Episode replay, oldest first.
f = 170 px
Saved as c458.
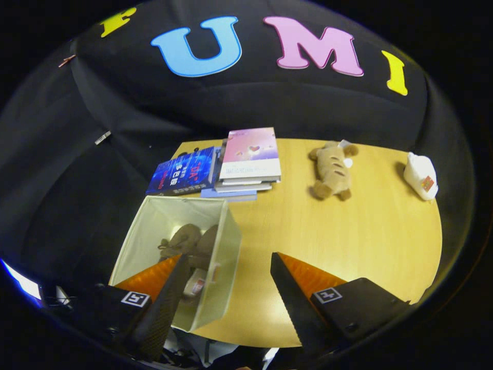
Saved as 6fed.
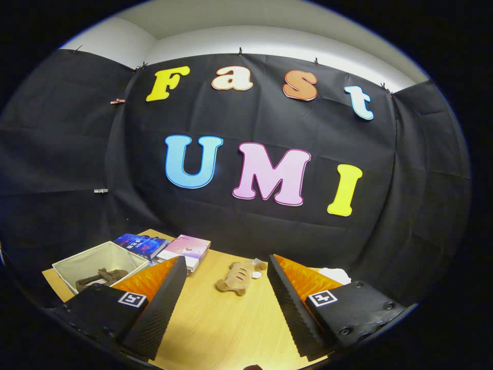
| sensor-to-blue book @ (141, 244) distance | 24.5 inches |
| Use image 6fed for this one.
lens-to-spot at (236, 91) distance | 31.2 inches |
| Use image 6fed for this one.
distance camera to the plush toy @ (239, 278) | 21.1 inches |
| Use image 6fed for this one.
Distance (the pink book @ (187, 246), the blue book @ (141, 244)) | 9.0 inches |
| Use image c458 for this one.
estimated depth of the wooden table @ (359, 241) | 13.4 inches |
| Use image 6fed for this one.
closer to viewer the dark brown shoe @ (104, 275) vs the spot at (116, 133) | The dark brown shoe @ (104, 275) |
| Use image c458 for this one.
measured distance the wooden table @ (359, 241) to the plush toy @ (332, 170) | 9.3 inches |
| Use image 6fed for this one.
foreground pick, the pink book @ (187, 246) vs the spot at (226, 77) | The pink book @ (187, 246) |
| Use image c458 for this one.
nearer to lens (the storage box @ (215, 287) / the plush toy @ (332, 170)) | The storage box |
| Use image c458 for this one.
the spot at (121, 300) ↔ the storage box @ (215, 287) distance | 8.4 inches |
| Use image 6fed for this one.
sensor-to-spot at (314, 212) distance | 31.7 inches |
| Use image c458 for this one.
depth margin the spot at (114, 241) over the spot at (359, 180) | 7.4 inches |
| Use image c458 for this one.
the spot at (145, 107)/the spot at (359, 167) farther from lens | The spot at (145, 107) |
